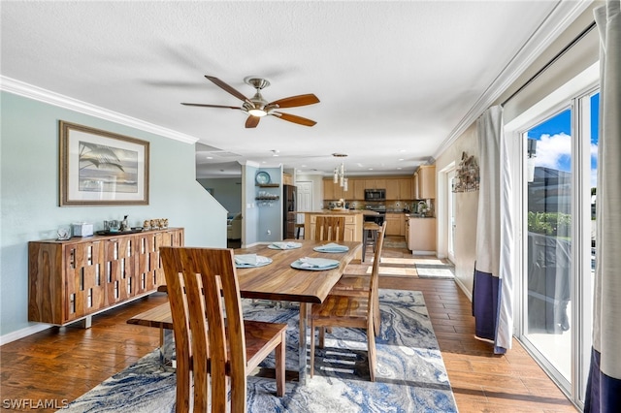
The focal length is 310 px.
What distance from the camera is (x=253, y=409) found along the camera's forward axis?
1.77 meters

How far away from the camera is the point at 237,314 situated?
1351 millimetres

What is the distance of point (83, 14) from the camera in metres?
1.70

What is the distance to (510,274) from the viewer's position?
2.41m

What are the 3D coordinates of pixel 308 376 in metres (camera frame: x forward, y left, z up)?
(2.09, 0.02, -1.16)

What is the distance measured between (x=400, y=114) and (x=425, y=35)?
172 centimetres

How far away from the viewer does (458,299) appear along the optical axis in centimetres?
379

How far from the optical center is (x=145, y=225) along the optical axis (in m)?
3.82

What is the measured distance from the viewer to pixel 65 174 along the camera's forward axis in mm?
3072

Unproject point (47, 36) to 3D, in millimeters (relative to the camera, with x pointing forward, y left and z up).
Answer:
(1910, 1639, 1059)

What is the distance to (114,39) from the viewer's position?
6.36 ft

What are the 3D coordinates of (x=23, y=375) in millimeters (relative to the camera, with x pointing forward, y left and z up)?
(2135, 1993, -1177)

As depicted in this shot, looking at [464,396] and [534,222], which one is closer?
[464,396]

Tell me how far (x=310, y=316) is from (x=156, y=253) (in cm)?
248

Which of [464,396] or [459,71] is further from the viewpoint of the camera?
[459,71]

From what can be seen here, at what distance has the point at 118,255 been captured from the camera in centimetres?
320

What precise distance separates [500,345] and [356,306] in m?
1.22

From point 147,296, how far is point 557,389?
13.8ft

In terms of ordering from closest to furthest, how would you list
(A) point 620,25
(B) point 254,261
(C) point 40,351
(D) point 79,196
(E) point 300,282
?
(A) point 620,25 < (E) point 300,282 < (B) point 254,261 < (C) point 40,351 < (D) point 79,196

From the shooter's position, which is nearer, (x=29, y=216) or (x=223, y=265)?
(x=223, y=265)

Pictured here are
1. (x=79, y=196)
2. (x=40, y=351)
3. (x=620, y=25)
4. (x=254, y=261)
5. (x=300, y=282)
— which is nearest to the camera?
(x=620, y=25)

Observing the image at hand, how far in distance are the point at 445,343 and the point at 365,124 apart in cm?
270

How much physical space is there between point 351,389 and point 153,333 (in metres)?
1.89
